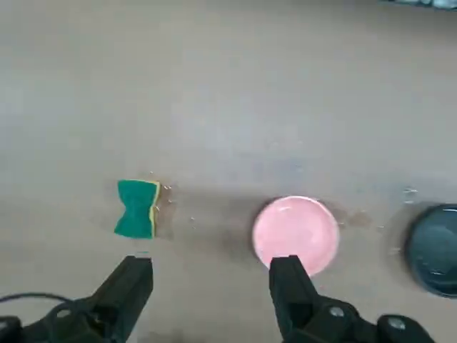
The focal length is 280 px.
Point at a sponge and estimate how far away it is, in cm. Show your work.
Location: (138, 194)
Opposite edges: (135, 238), (139, 180)
Size in pixels = √((139 - 135)² + (238 - 180)²) = 58 px
Physical size ≈ 10.6 cm
Depth = focal length · physical size / size in pixels = 280 · 10.6 / 58 = 51.2 cm
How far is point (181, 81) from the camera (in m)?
0.489
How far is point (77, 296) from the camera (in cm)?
52.0
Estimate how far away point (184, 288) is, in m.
0.512
